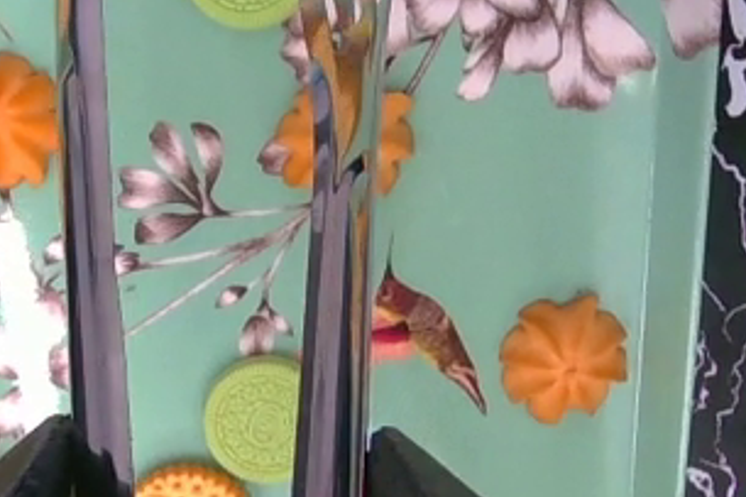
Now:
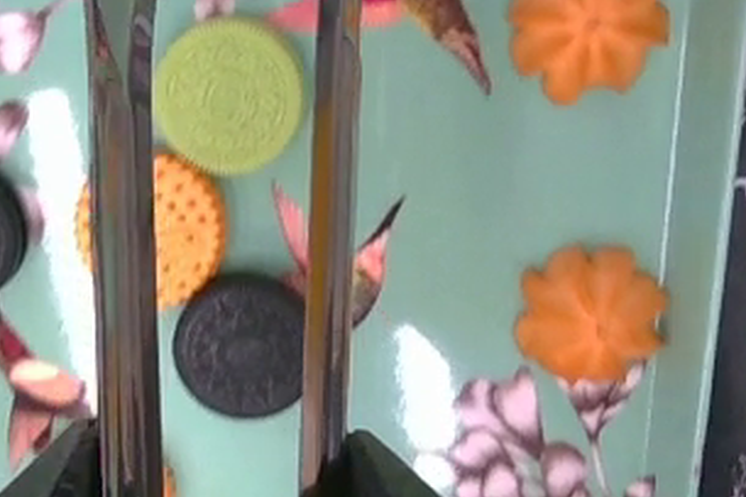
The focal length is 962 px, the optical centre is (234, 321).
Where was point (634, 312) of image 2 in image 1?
out of view
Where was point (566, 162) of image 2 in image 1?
[548, 465]
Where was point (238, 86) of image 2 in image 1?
[279, 411]
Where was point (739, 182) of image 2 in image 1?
[684, 471]
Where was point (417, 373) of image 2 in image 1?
out of view
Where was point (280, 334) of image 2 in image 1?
out of view
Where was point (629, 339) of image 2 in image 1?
out of view
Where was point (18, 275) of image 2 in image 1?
out of view
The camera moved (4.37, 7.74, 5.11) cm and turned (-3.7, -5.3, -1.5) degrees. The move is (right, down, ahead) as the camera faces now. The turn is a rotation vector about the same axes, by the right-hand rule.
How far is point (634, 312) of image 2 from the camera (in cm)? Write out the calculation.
Same point in image 1: out of view, so can't triangulate
Depth ≈ 27.4 cm
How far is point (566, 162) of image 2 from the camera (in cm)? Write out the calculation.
Same point in image 1: (548, 465)
Lens distortion: small
Corrected for the turn = (548, 465) rotated by (3.7, 5.3, 1.5) degrees = (644, 415)
Shift in y = 415 - 162 = 253 px
Pixels from centre = 415 - 321 = 94 px
Depth = (focal length × move down - pixels from centre × move ahead) / shift = (962 × 7.74 - 94 × 5.11) / 253 = (7445.88 - 480.34) / 253 = 6965.54 / 253 = 27.5 cm
